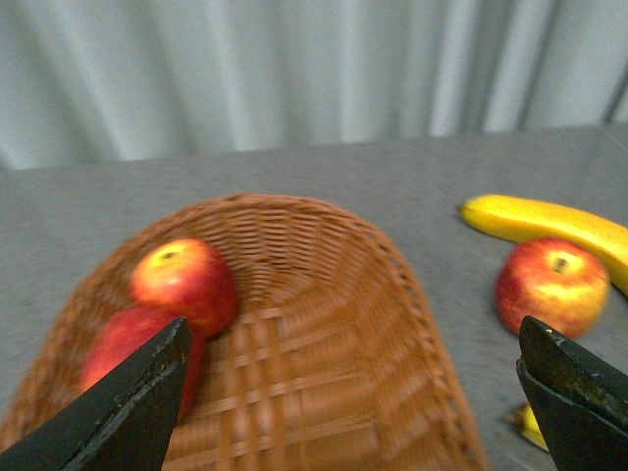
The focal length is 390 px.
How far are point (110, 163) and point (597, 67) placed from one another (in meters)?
0.637

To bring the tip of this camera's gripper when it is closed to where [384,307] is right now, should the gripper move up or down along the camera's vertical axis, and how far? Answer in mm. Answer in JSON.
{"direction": "down", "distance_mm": 23}

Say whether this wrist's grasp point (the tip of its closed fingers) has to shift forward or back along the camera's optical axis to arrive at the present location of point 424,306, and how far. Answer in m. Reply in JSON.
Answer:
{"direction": "forward", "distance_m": 0.138}

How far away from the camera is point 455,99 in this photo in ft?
1.658

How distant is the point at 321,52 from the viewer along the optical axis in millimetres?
469

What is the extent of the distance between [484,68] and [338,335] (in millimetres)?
411

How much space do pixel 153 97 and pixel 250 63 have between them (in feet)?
0.443

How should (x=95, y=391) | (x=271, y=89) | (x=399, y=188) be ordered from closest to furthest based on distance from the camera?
(x=95, y=391) < (x=399, y=188) < (x=271, y=89)

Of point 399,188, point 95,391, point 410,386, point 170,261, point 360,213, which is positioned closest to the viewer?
point 95,391

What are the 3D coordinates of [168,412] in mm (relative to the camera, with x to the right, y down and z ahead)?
(-32, 38, 87)

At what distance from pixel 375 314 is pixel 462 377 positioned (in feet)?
0.251

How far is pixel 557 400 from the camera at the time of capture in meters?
0.084

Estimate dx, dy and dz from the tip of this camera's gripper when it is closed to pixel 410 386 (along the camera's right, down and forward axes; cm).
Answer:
(4.7, 6.1, 12.1)

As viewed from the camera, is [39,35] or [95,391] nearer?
[95,391]

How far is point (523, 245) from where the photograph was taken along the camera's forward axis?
0.933ft

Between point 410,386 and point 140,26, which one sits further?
point 140,26

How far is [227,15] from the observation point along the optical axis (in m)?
0.416

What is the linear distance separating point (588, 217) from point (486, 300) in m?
0.119

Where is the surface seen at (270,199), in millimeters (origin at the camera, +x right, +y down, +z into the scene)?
(-36, -35, 329)

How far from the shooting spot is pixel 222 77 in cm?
45.9

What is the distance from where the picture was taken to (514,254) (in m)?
0.284

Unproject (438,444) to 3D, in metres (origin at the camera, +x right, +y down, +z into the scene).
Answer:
(0.061, 0.100, 0.191)

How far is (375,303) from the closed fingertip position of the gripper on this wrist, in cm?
17.8

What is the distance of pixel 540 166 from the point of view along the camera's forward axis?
1.522ft

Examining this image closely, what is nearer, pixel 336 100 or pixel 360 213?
pixel 360 213

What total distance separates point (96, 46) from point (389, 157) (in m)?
0.363

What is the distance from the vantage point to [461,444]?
182 mm
